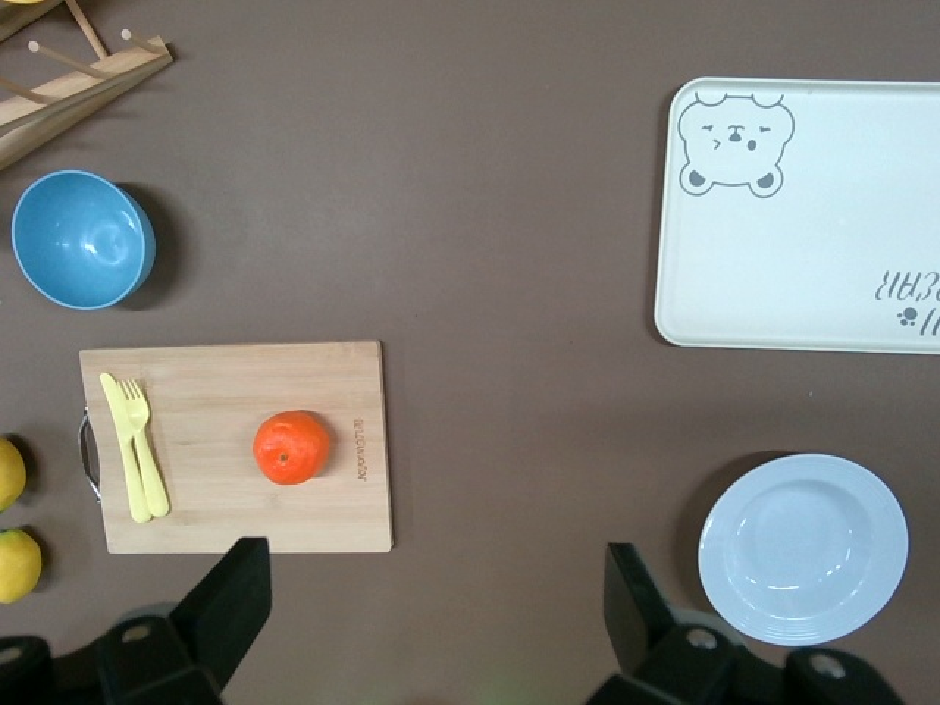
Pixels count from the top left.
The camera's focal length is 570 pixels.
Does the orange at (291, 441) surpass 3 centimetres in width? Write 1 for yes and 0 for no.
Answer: 1
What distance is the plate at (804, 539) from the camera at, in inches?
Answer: Estimated at 24.8 inches.
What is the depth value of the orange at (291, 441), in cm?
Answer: The camera is 56.8 centimetres from the orange at (291, 441).
